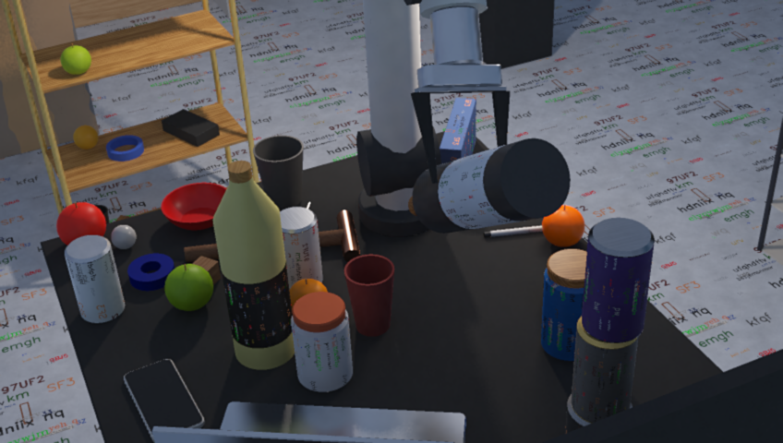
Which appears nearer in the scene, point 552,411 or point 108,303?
point 552,411

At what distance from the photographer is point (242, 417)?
1422mm

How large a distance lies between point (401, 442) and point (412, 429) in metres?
0.281

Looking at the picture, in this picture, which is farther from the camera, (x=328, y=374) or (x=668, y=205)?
(x=668, y=205)

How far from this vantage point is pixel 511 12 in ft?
12.483

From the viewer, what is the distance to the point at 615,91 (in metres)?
3.749

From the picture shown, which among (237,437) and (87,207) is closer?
(237,437)

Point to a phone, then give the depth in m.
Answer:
[162, 397], 1.465 m

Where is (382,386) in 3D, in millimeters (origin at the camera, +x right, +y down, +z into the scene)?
(-12, 226, 1477)

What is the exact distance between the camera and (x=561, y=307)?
1.444m

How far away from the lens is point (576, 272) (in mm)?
1429

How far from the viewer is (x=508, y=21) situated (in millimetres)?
3819

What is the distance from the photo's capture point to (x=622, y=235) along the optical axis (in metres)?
1.085

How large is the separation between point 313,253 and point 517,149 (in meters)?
0.530

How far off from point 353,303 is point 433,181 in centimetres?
31.1

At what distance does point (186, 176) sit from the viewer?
341.4cm

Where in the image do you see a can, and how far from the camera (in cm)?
[301,245], 159.1 cm

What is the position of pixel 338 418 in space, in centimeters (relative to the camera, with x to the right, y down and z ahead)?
(-7.0, 25.9, 141.4)

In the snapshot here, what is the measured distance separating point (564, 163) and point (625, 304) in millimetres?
179
